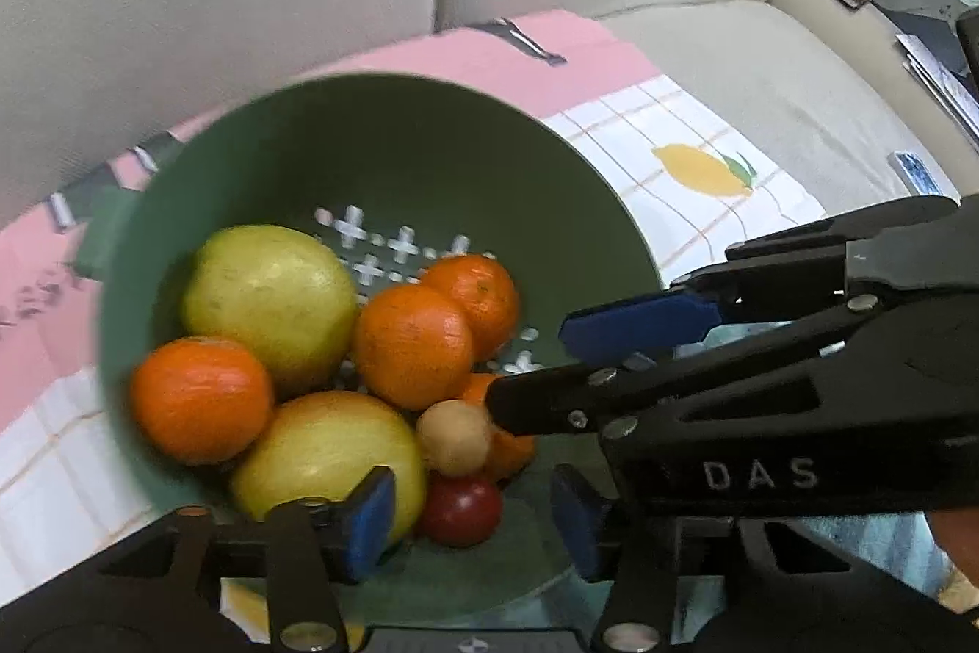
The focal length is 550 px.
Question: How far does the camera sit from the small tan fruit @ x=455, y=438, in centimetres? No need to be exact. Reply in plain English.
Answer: Looking through the camera, the small tan fruit @ x=455, y=438 is about 17 cm away.

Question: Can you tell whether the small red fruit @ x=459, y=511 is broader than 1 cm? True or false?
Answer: true

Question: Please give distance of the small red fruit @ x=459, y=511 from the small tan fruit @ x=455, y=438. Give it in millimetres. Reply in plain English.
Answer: Between the small red fruit @ x=459, y=511 and the small tan fruit @ x=455, y=438, the distance is 25 mm.

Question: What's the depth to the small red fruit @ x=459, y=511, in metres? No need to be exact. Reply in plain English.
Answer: The small red fruit @ x=459, y=511 appears at a camera distance of 0.17 m.

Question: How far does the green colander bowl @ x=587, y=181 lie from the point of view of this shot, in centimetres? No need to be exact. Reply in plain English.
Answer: Seen from the camera, the green colander bowl @ x=587, y=181 lies at a depth of 19 cm.

